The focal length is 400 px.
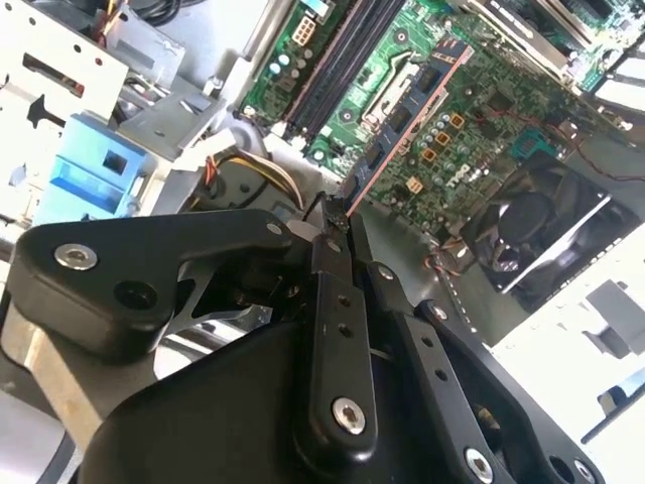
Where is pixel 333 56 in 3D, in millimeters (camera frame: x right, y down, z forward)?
(9, -148, 318)

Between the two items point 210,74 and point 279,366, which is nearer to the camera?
point 279,366

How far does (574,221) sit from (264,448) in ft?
0.844

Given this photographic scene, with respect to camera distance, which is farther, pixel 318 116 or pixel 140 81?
pixel 318 116

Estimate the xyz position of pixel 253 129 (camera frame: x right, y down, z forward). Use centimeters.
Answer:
(-6.2, -10.2, 36.4)

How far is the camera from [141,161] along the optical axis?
0.210m

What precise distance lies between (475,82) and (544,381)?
435 mm

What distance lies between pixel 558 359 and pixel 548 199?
350mm

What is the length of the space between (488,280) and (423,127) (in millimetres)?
144

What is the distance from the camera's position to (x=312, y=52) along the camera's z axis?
31.6 cm

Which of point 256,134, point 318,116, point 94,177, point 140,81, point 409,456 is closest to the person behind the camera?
point 409,456

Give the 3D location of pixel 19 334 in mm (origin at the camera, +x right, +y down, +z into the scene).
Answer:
(-52, 16, 68)

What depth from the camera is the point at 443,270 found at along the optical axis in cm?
35.8

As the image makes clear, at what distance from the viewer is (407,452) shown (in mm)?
69

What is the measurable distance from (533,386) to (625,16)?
456mm

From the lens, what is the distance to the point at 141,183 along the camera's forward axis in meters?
0.222

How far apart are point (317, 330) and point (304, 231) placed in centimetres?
5.5

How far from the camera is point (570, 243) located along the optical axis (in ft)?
0.839

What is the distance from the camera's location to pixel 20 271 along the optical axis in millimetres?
65

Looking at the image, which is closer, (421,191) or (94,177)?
(94,177)

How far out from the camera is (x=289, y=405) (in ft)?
0.225

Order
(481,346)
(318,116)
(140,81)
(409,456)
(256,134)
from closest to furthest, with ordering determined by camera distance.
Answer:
(409,456) → (481,346) → (140,81) → (318,116) → (256,134)

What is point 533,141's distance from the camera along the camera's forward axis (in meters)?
0.350
